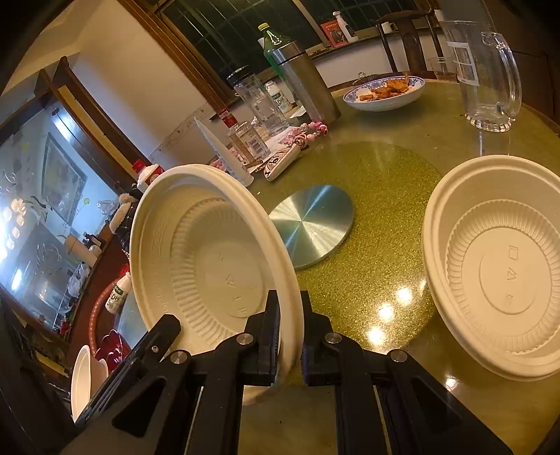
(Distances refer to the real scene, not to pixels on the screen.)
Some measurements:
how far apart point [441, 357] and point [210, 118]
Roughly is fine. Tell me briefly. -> Roughly 179cm in a straight line.
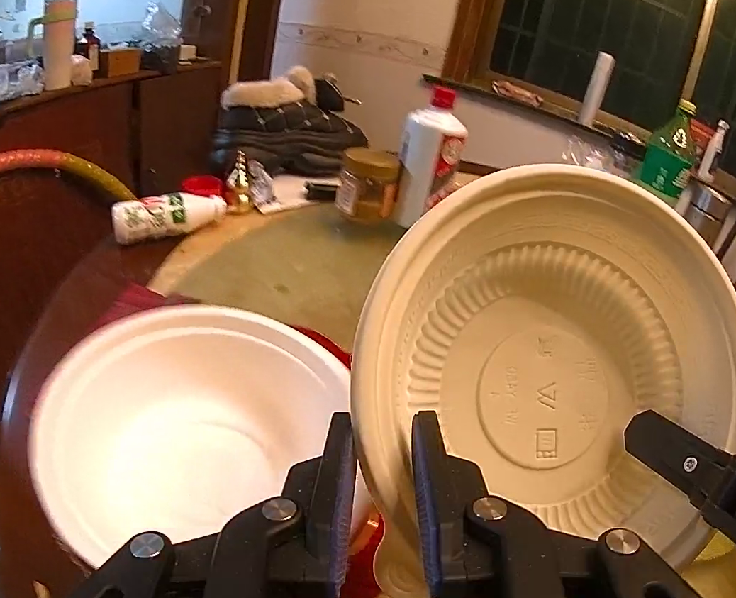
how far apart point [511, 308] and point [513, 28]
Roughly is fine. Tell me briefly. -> Roughly 183cm in a straight line.
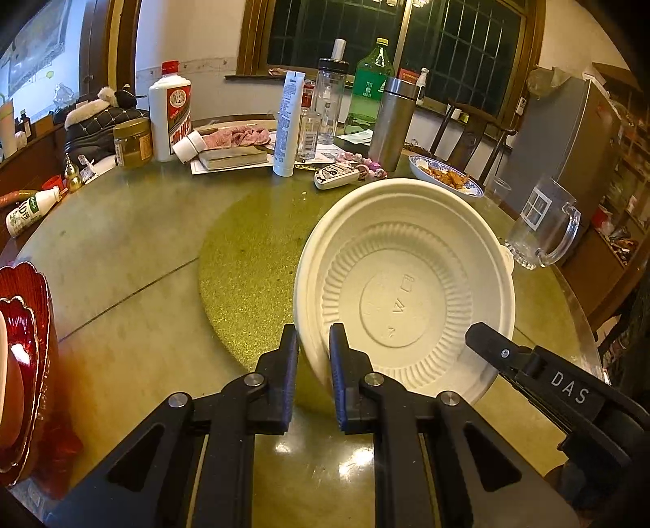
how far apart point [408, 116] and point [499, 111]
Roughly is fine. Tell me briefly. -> Roughly 165cm in a straight line.
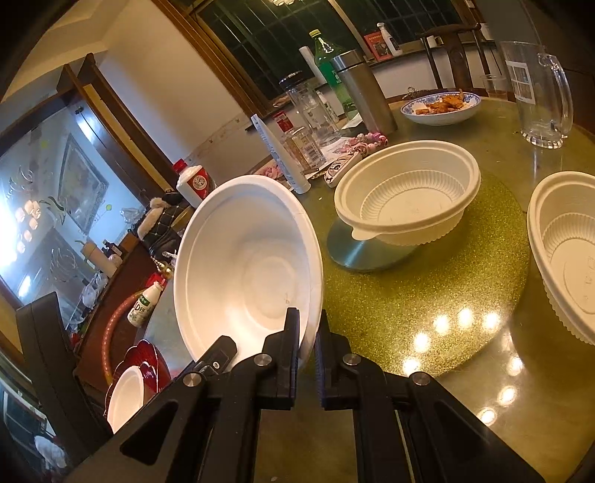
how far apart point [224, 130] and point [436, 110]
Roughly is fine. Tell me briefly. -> Roughly 159cm in a straight line.
